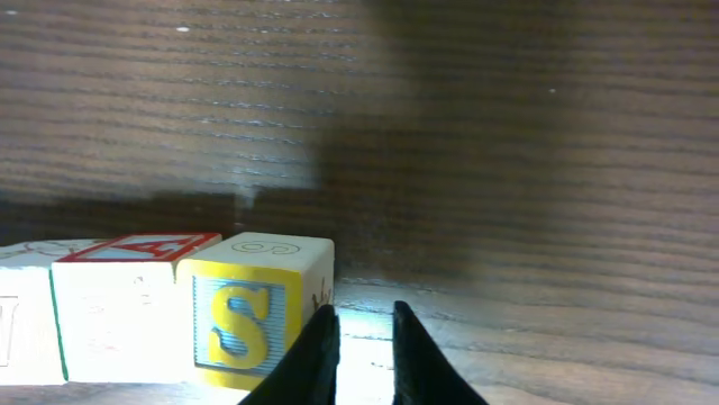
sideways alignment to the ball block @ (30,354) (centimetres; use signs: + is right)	-7.6
